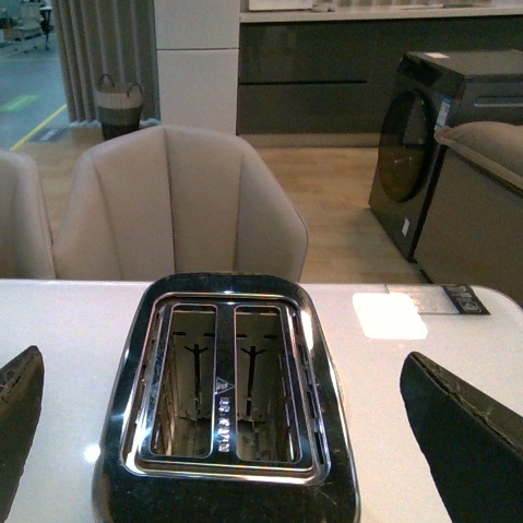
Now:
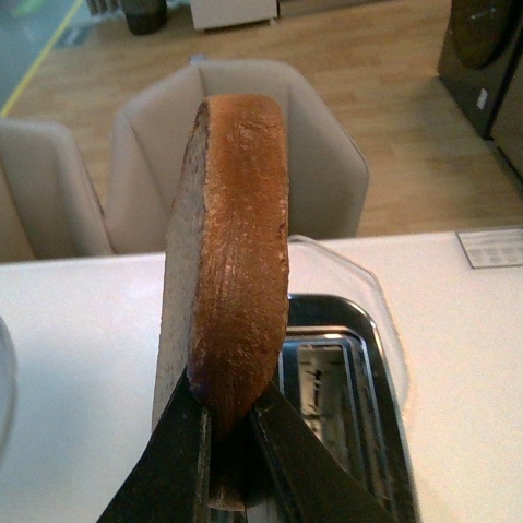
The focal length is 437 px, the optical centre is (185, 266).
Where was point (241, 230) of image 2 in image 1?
moved
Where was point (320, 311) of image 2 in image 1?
[259, 283]
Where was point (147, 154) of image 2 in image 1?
[106, 193]
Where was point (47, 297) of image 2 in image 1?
out of view
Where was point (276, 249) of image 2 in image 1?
moved
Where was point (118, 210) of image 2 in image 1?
[69, 238]
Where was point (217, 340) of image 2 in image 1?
moved
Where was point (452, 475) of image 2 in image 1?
[386, 492]
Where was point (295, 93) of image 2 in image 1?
[246, 160]
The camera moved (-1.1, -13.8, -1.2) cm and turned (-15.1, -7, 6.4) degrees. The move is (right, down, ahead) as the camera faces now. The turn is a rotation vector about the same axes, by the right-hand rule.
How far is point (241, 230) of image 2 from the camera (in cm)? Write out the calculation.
Same point in image 1: it moved, so can't triangulate
Depth by eye ≈ 8.3 cm
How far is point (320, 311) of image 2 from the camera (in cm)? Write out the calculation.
Same point in image 1: (259, 283)
Lens distortion: small
With the camera's turn undone = (259, 283) rotated by (15.1, 7, -6.4) degrees = (313, 153)
Disparity in y = 153 - 311 = -158 px
Pixels from centre = 153 - 266 = -113 px
Depth = (focal length * move down - pixels from centre * move ahead) / disparity = (437 * (-13.8) - (-113) * (-1.2)) / (-158) = (-6030.6 - 135.6) / (-158) = -6166.2 / (-158) = 39.0 cm
